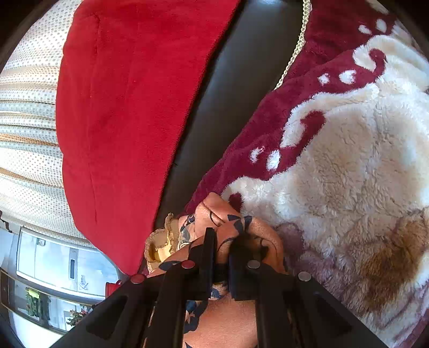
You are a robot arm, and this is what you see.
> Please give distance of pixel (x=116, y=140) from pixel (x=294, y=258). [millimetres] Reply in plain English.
Looks like 340 millimetres.
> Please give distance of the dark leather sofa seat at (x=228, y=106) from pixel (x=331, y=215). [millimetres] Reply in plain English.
Looks like 168 millimetres.
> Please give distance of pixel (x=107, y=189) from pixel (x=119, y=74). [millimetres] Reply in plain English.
Looks like 296 millimetres.
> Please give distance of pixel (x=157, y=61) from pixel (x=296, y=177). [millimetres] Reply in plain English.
Looks like 234 millimetres.
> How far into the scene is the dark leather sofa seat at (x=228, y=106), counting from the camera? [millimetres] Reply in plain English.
I'd say 186 millimetres.
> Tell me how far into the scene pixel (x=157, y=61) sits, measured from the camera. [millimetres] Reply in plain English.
The camera is 171 millimetres from pixel (x=157, y=61).
